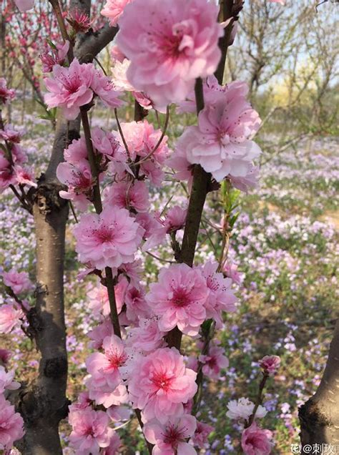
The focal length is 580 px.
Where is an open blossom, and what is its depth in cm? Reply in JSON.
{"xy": [223, 139], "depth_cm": 30.9}
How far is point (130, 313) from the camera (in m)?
0.451
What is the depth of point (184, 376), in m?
0.351
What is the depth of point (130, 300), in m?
0.451
